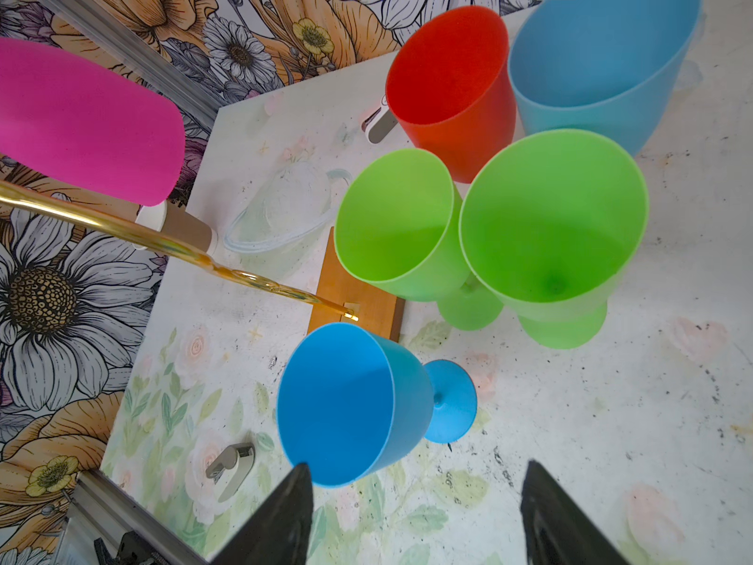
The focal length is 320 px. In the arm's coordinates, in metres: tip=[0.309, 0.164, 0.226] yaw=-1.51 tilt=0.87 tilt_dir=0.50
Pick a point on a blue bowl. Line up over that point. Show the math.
Blue bowl: pixel (596, 55)
Going straight down, the gripper lands at: (523, 427)
Offset right in the picture ~ 0.084 m
Offset up in the picture ~ 0.217 m
Picture right, in the arm's axes = (cos(yaw), sin(yaw)) = (cos(-1.51), sin(-1.51)) = (0.061, -0.998)
Picture up, in the arm's axes = (-sin(yaw), cos(yaw)) = (0.998, 0.061)
Move = offset right * picture right + offset up * picture up = 0.084 * (0.061, -0.998) + 0.217 * (0.998, 0.061) = (0.222, -0.071) m
Goal = tip + move = (0.309, 0.164) + (0.222, -0.071) = (0.531, 0.093) m
Length of the move = sqrt(0.222**2 + (-0.071)**2) = 0.233 m
Lined up before moving (within 0.02 m)? 0.233 >= 0.02, so no
